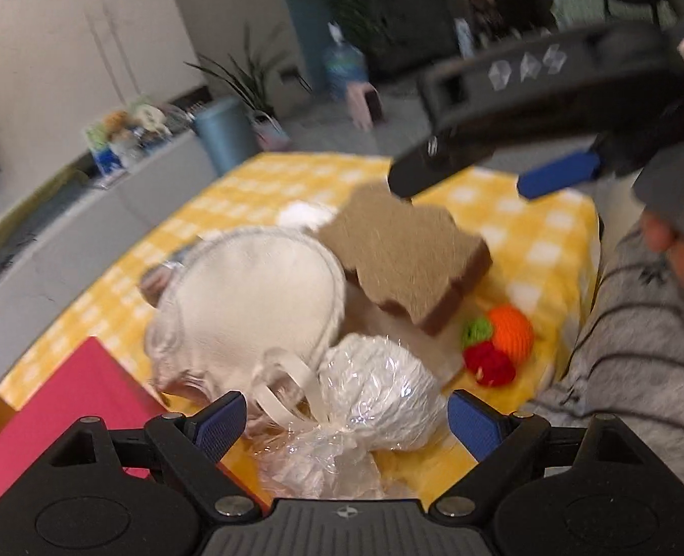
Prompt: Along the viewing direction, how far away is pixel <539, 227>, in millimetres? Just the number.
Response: 331

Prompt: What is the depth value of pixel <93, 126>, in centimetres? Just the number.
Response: 153.3

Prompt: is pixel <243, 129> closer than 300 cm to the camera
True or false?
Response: True.

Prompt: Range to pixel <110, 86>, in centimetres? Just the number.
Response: 154.5

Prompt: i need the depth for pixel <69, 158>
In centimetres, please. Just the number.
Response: 149.6

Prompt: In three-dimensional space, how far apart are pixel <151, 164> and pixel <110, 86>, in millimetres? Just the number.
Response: 556

